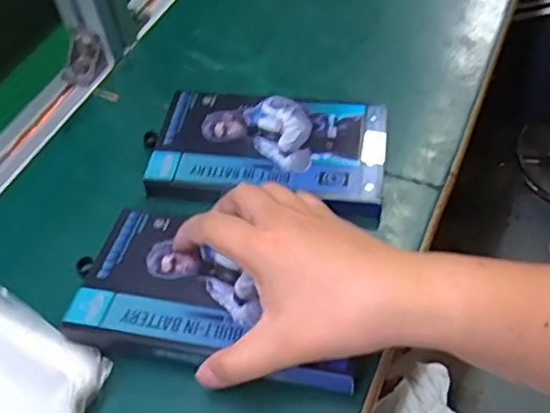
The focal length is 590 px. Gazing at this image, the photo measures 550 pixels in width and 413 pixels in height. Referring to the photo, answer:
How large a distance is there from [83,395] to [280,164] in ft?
0.634

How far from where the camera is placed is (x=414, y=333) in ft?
0.925

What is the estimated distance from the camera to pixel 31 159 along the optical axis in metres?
0.461

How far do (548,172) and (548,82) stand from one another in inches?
14.18

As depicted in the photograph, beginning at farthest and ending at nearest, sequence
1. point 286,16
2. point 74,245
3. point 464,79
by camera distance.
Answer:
point 286,16, point 464,79, point 74,245

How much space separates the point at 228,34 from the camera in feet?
1.756

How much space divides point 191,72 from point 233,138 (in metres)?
0.106

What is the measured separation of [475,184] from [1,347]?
1077mm

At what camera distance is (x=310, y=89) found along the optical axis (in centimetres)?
49.1

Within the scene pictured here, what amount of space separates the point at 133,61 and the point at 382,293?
13.25 inches

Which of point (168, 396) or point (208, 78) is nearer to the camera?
point (168, 396)

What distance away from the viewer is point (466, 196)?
48.99 inches

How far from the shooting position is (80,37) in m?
0.496

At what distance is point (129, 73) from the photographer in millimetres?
509

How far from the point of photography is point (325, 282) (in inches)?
11.33

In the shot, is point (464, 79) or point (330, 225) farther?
point (464, 79)

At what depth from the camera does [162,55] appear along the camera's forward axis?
0.520 m

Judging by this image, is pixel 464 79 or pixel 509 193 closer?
pixel 464 79

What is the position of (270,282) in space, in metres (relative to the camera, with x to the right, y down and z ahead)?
(-0.002, 0.038, 0.296)

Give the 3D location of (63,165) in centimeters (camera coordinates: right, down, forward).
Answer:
(-16.0, -3.1, 44.8)

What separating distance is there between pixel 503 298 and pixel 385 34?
12.59 inches

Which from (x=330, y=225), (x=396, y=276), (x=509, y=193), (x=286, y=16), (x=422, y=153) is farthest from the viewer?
(x=509, y=193)

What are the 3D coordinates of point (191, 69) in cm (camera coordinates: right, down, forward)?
(-7.2, -11.7, 50.6)
